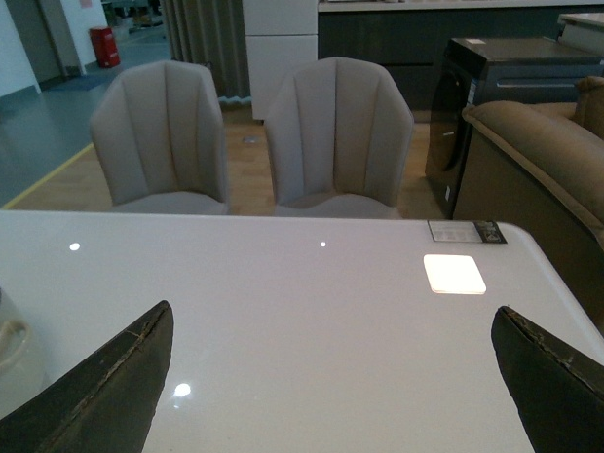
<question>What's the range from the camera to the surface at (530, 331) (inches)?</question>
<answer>Depth: 3.4 in.</answer>
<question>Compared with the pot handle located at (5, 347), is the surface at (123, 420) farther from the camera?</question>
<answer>no</answer>
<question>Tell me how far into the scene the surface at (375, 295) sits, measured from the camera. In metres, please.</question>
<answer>0.624 m from the camera.</answer>
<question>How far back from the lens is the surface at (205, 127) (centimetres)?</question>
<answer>About 117.9 cm from the camera.</answer>
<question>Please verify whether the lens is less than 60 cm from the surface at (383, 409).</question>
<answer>yes</answer>
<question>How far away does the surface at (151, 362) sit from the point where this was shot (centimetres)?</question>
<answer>Maybe 8.6 cm.</answer>
